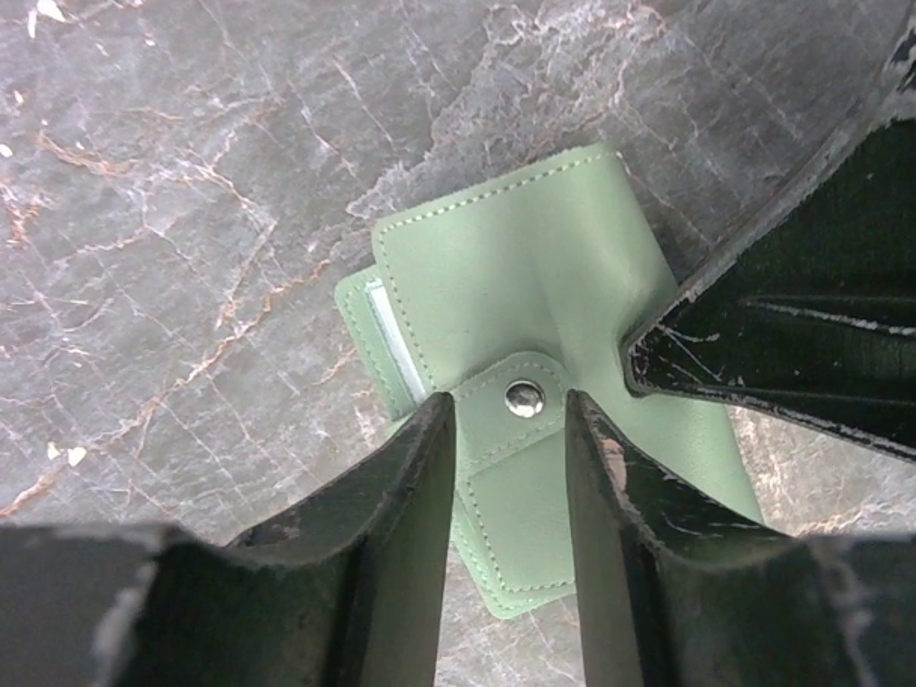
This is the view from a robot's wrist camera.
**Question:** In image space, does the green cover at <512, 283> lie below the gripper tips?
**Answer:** no

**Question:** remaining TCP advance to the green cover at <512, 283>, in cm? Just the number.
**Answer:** 2.6

